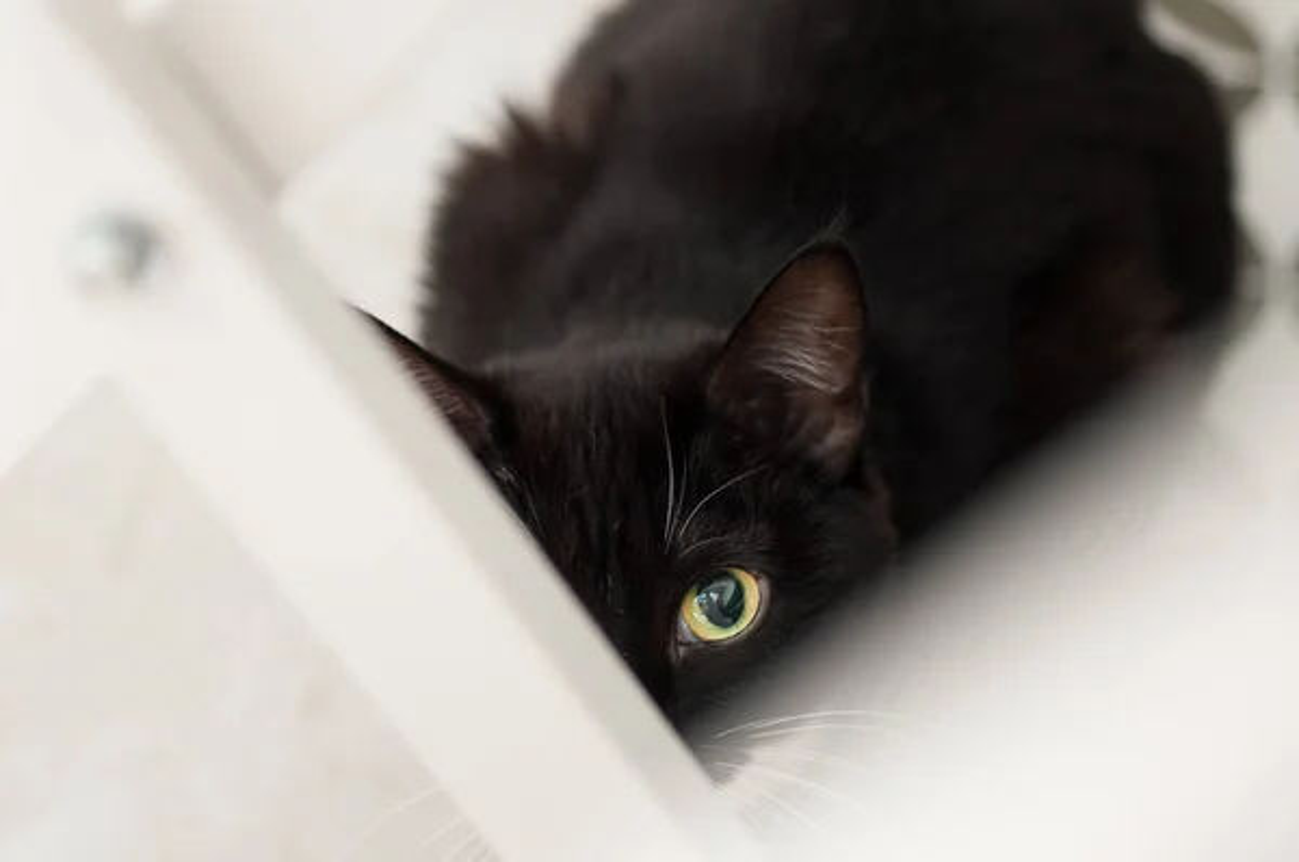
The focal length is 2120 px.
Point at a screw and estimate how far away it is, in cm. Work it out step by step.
Pixel: (111, 252)
Endpoints: (68, 265), (156, 237)
Size in pixels = √((156 − 68)² + (265 − 237)²) = 92 px
Real size ≈ 1.3 cm
Distance from the camera = focal length × real size ÷ size in pixels = 2120 × 1.3 ÷ 92 = 30.0 cm
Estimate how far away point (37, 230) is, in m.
0.298
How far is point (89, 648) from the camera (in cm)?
41.6
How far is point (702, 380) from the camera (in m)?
0.426
